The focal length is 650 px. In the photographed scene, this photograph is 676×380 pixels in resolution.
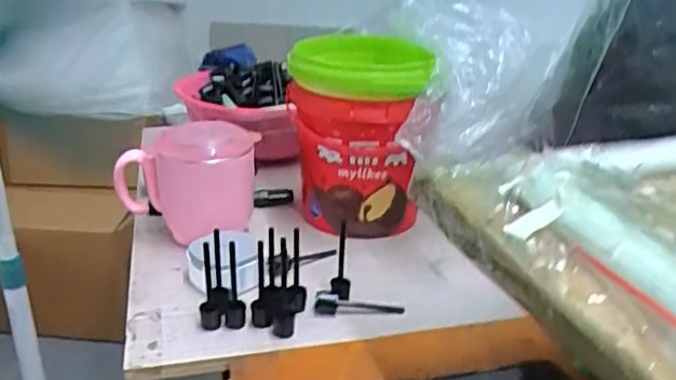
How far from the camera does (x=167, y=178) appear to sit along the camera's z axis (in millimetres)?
517

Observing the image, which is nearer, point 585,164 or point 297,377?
point 585,164

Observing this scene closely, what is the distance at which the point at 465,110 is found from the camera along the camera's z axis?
0.487 meters

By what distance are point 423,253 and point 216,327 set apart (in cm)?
19.0

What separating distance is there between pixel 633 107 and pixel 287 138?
0.348 meters

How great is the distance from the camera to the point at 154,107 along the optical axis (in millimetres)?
1569

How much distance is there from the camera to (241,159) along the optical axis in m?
0.504

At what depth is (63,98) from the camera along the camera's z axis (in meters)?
1.465

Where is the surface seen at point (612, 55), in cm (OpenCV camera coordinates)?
(17.7, -8.7, 41.8)

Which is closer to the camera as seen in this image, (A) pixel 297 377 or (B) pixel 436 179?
(B) pixel 436 179

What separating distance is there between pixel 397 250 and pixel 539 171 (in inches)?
10.07

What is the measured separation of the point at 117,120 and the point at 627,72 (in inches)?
42.20

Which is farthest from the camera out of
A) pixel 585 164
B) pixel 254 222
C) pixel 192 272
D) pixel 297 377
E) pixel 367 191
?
pixel 254 222

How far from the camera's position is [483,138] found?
1.704 feet

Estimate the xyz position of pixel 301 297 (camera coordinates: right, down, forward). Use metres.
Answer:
(-0.025, 0.075, 0.453)

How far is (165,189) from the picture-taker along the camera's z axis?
53.4 centimetres

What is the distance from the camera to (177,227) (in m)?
0.584

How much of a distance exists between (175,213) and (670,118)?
0.391 metres

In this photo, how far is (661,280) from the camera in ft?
0.728

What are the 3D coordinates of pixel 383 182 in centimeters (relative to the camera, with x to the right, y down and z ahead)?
(3.8, -0.6, 53.1)

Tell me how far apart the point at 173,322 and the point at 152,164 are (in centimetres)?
14.4

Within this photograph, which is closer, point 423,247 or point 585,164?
point 585,164

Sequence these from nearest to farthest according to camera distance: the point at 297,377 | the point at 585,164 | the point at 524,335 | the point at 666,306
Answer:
the point at 666,306 < the point at 585,164 < the point at 297,377 < the point at 524,335
